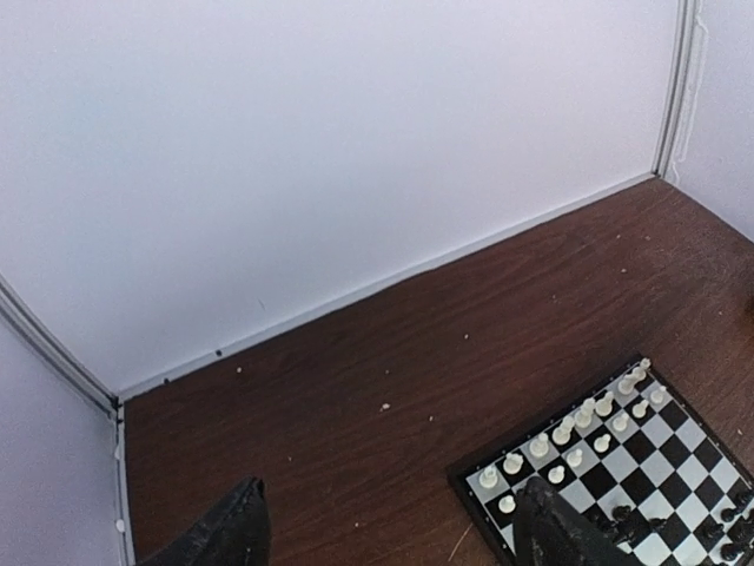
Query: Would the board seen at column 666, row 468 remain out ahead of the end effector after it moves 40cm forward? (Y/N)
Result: N.
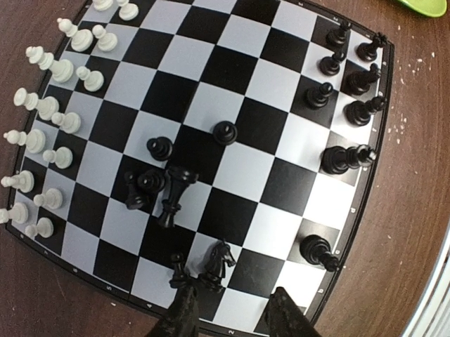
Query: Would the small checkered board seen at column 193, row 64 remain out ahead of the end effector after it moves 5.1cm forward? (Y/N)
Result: Y.
